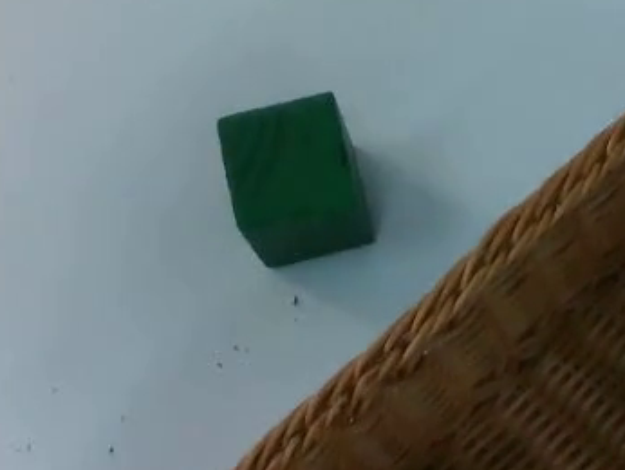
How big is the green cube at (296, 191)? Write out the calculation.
True size ≈ 6.2 cm
Edge pixels: (275, 105), (312, 254)
Size in the image = √((312 - 275)² + (254 - 105)²) = 154 px
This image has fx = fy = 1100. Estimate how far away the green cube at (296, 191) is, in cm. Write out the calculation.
Depth = focal length · true size / size in the image = 1100 · 6.2 / 154 = 44.3 cm
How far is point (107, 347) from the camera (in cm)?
46.6
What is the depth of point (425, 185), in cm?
47.8
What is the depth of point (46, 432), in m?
0.456
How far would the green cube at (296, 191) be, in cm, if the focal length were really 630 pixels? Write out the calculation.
Depth = focal length · true size / size in the image = 630 · 6.2 / 154 = 25.4 cm
